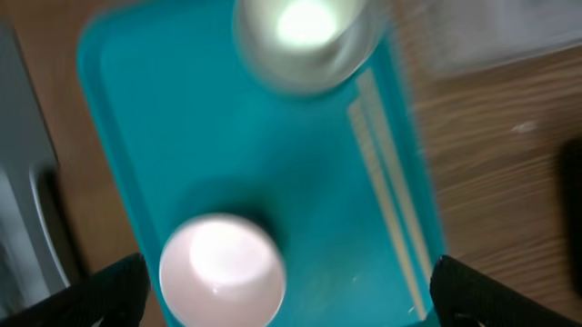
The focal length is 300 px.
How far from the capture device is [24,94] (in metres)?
0.299

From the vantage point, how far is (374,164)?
0.289 metres

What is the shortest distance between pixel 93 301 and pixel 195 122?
0.797ft

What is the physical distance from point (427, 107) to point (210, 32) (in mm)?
222

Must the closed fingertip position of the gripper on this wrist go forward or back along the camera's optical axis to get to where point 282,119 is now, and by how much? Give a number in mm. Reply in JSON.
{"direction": "forward", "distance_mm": 195}

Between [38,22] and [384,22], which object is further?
[38,22]

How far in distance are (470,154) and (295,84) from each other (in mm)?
184

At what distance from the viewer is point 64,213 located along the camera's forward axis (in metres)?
0.319

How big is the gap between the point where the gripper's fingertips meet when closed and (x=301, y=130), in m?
0.206

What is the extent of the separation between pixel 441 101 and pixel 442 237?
135 mm

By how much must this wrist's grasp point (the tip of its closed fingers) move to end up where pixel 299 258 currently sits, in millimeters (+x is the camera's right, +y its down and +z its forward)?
(12, 65, 211)

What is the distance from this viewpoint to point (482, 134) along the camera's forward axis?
28.2 centimetres

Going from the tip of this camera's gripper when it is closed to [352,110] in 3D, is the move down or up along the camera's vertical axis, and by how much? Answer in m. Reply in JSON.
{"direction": "up", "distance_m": 0.085}

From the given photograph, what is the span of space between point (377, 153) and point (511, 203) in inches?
5.59

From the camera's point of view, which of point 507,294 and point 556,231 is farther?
point 556,231

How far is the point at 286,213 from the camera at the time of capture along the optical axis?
11.86 inches

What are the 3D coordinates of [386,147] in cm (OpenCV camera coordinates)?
(9.4, -1.4, 28.6)

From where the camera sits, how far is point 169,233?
31.2 centimetres

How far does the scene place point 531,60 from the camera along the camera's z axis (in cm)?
27.1

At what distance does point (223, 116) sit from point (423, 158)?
20.1 centimetres

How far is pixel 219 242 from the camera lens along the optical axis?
0.999ft

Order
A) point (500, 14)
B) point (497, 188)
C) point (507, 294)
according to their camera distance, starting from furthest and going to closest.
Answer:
point (497, 188) > point (500, 14) > point (507, 294)

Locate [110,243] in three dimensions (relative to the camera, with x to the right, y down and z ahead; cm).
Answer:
(-19.5, 9.0, 32.1)

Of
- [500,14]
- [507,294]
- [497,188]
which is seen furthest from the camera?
[497,188]

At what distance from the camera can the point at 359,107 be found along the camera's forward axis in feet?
0.928

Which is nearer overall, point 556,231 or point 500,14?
point 500,14

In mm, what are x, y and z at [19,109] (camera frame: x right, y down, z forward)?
(-270, -53, 293)
